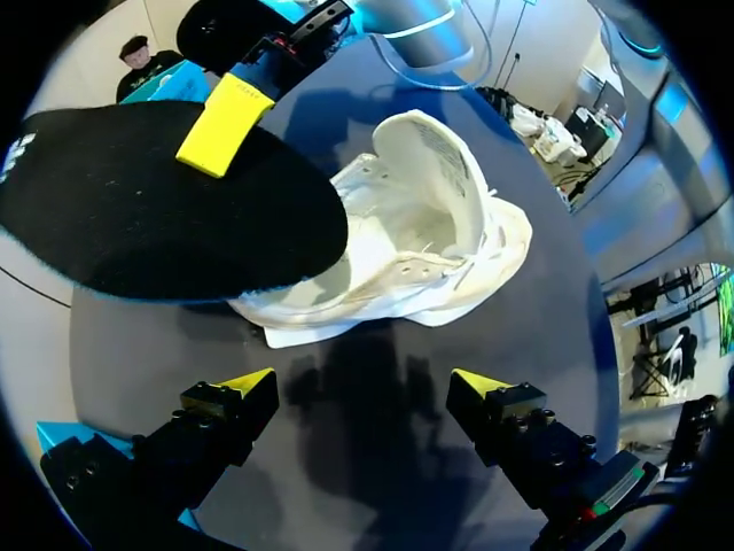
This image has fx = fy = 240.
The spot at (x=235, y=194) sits 7.8 cm from the camera.
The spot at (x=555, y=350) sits 21.4 cm from the camera.
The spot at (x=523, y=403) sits 6.2 cm from the camera.
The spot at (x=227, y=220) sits 7.4 cm from the camera.
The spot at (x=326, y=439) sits 18.7 cm from the camera.
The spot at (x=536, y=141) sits 142.5 cm from the camera.
